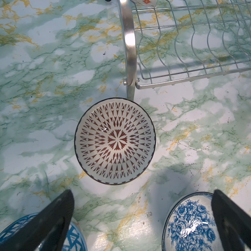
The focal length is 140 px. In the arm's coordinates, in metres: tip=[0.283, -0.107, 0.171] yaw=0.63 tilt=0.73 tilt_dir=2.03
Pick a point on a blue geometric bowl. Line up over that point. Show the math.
Blue geometric bowl: at (75, 241)
Where the gripper would land: (127, 175)
Gap right in the image ≈ -0.065 m
Gap up in the image ≈ -0.075 m
Image right, in the arm's axes = (cos(yaw), sin(yaw)) = (cos(0.63), sin(0.63)) = (0.808, 0.589)
Image up, in the arm's axes = (-sin(yaw), cos(yaw)) = (-0.589, 0.808)
Move = gap right × image right + gap up × image up = -0.065 × (0.808, 0.589) + (-0.075) × (-0.589, 0.808) = (-0.008, -0.099) m
Goal = tip + move = (0.283, -0.107) + (-0.008, -0.099) = (0.275, -0.206) m
Distance to move = √((-0.008)² + (-0.099)²) = 0.099 m
Lined up to begin with (within 0.02 m)? 0.099 ≥ 0.02, so no
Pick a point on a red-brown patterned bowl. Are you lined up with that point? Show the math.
Red-brown patterned bowl: at (114, 140)
Where the gripper would land: (127, 175)
Gap right in the image ≈ -0.021 m
Gap up in the image ≈ 0.049 m
Image right, in the arm's axes = (cos(yaw), sin(yaw)) = (cos(0.63), sin(0.63)) = (0.808, 0.589)
Image up, in the arm's axes = (-sin(yaw), cos(yaw)) = (-0.589, 0.808)
Move = gap right × image right + gap up × image up = -0.021 × (0.808, 0.589) + 0.049 × (-0.589, 0.808) = (-0.046, 0.027) m
Goal = tip + move = (0.283, -0.107) + (-0.046, 0.027) = (0.237, -0.080) m
Distance to move = √((-0.046)² + 0.027²) = 0.053 m
Lined up (within 0.02 m)? 0.053 ≥ 0.02, so no
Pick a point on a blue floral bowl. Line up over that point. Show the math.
Blue floral bowl: at (189, 223)
Where the gripper would land: (127, 175)
Gap right in the image ≈ 0.108 m
Gap up in the image ≈ -0.080 m
Image right, in the arm's axes = (cos(yaw), sin(yaw)) = (cos(0.63), sin(0.63)) = (0.808, 0.589)
Image up, in the arm's axes = (-sin(yaw), cos(yaw)) = (-0.589, 0.808)
Move = gap right × image right + gap up × image up = 0.108 × (0.808, 0.589) + (-0.080) × (-0.589, 0.808) = (0.134, -0.001) m
Goal = tip + move = (0.283, -0.107) + (0.134, -0.001) = (0.417, -0.108) m
Distance to move = √(0.134² + (-0.001)²) = 0.134 m
Lined up to begin with (within 0.02 m)? 0.134 ≥ 0.02, so no
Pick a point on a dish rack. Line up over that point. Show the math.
Dish rack: at (193, 42)
Where the gripper would land: (127, 175)
Gap right in the image ≈ 0.148 m
Gap up in the image ≈ 0.261 m
Image right, in the arm's axes = (cos(yaw), sin(yaw)) = (cos(0.63), sin(0.63)) = (0.808, 0.589)
Image up, in the arm's axes = (-sin(yaw), cos(yaw)) = (-0.589, 0.808)
Move = gap right × image right + gap up × image up = 0.148 × (0.808, 0.589) + 0.261 × (-0.589, 0.808) = (-0.034, 0.298) m
Goal = tip + move = (0.283, -0.107) + (-0.034, 0.298) = (0.249, 0.191) m
Distance to move = √((-0.034)² + 0.298²) = 0.300 m
Lined up to begin with (within 0.02 m)? 0.300 ≥ 0.02, so no
